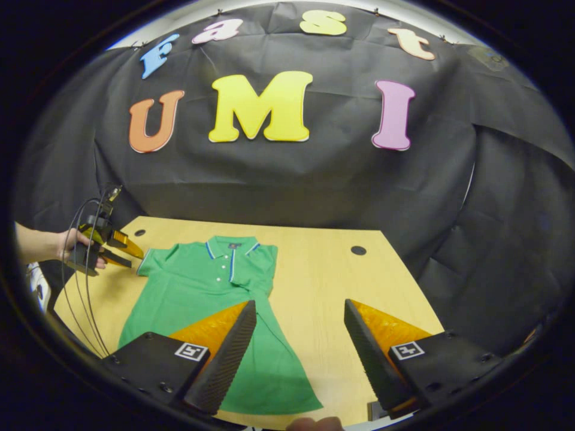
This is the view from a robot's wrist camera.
depth from camera for the spot at (162, 170)
I need it in cm.
Answer:
64.1
Find the real distance, not the image one, between the spot at (411, 238) and the spot at (156, 255). I need it in cm.
Answer:
99.8
Please report how much more distance separates the camera from the spot at (288, 118) than from the spot at (325, 307). I need it in cm.
Answer:
17.8
